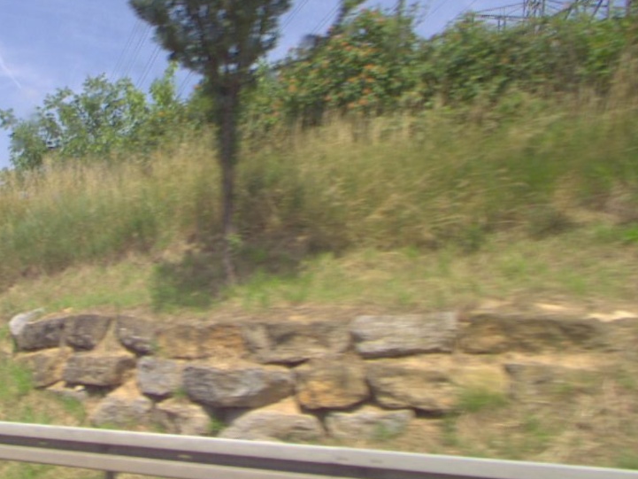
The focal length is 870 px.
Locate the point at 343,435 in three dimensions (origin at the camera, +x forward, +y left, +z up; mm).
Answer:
(7848, -215, -1672)

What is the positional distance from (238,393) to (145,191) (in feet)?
20.2

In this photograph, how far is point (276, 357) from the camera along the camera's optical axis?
8221mm

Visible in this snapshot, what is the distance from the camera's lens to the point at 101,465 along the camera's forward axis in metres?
6.26

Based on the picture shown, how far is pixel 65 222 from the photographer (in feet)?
45.9

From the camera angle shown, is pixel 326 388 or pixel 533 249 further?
pixel 533 249

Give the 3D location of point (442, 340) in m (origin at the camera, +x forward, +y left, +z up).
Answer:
(7.91, -1.04, -0.85)

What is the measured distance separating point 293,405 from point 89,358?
262 centimetres

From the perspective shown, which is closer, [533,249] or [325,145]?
[533,249]

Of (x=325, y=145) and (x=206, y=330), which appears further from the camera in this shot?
(x=325, y=145)

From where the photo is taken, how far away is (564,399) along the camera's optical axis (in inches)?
298

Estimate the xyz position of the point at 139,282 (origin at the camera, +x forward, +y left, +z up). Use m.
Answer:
(11.19, 2.33, -0.53)

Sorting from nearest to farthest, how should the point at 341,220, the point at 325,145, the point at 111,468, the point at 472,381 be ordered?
1. the point at 111,468
2. the point at 472,381
3. the point at 341,220
4. the point at 325,145

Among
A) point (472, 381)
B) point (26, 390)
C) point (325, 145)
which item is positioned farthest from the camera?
point (325, 145)

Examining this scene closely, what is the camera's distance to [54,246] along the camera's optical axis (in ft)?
43.1

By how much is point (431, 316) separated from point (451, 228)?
204 centimetres

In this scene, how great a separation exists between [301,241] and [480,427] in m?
3.92

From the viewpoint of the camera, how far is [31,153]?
23.6m

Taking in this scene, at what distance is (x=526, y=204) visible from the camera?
9.79 m

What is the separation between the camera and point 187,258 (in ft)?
37.0

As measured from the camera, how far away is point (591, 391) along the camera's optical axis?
7546 mm

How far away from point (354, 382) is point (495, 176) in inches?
135

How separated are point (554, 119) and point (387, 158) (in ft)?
6.50
